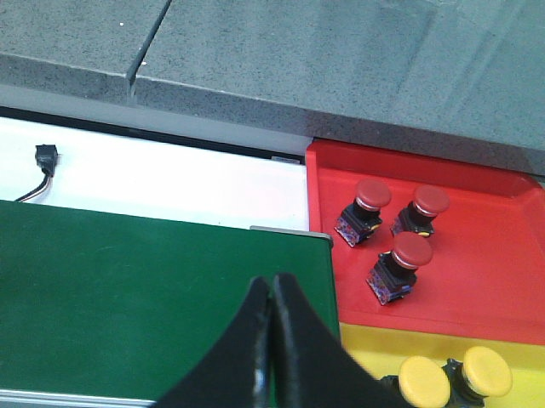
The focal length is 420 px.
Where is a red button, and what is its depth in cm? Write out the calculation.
Position in the image: (373, 193)
Edge pixels: (356, 191), (391, 196)
Size in the image = √((391 - 356)² + (196 - 191)²) = 35 px
Real size ≈ 3.6 cm
Distance from the camera = focal length · real size / size in the image = 420 · 3.6 / 35 = 43.2 cm
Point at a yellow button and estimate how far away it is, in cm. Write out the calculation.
Position in the image: (424, 387)
Edge pixels: (399, 382), (448, 382)
Size in the image = 448 - 399 = 49 px
Real size ≈ 3.6 cm
Distance from the camera = focal length · real size / size in the image = 420 · 3.6 / 49 = 30.9 cm
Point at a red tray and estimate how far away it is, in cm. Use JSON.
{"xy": [479, 289], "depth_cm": 46.6}
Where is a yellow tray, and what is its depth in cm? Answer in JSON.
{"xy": [379, 348], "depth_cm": 39.2}
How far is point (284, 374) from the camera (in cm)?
7.4
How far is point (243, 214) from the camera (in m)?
0.478
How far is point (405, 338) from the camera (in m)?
0.387
